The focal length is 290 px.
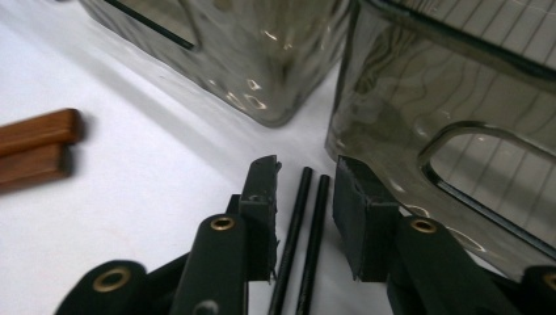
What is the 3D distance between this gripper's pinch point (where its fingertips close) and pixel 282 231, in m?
0.024

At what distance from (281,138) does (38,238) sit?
112mm

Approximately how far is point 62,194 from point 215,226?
102 mm

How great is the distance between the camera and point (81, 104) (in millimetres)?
148

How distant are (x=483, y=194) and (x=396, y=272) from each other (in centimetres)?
7.5

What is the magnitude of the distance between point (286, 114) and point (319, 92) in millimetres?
24

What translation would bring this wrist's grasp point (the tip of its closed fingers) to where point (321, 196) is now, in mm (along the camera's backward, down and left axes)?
(-5, 9, -9)

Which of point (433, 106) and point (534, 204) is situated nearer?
point (433, 106)

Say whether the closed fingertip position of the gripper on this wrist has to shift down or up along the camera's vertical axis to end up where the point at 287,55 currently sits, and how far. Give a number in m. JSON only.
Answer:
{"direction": "up", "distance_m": 0.042}

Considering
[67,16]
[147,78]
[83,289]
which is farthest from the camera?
[67,16]

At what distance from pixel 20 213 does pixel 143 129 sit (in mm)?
63

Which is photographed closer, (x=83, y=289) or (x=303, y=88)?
(x=83, y=289)

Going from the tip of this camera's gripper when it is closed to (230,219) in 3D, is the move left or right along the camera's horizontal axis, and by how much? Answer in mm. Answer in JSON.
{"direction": "left", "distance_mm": 20}

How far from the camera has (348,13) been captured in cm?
12.0

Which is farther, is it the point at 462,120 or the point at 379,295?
the point at 379,295

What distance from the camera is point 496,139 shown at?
121 millimetres

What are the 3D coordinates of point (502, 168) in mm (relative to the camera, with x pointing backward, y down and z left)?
(-116, 5, -92)

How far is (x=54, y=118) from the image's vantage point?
13.2 cm

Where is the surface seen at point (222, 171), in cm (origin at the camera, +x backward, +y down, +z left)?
(-12.6, 0.6, 2.5)

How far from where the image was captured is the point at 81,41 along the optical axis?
0.169 metres

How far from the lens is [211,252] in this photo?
0.059m

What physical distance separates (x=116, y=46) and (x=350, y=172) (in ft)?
0.512

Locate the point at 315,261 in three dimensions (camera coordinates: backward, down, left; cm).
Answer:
(-10.8, 4.0, -1.4)

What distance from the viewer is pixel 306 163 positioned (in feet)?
0.410

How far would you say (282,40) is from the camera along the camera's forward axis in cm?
9.0

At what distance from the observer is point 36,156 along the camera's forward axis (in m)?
0.125

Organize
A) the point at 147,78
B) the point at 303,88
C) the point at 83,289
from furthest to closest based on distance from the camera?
the point at 147,78 → the point at 303,88 → the point at 83,289
